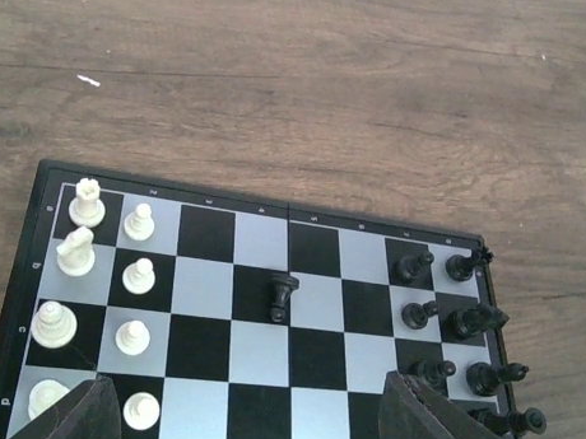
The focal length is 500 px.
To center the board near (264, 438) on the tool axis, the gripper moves 0.7 centimetres right and 12.2 centimetres down.
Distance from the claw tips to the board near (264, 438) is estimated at 16.0 centimetres.
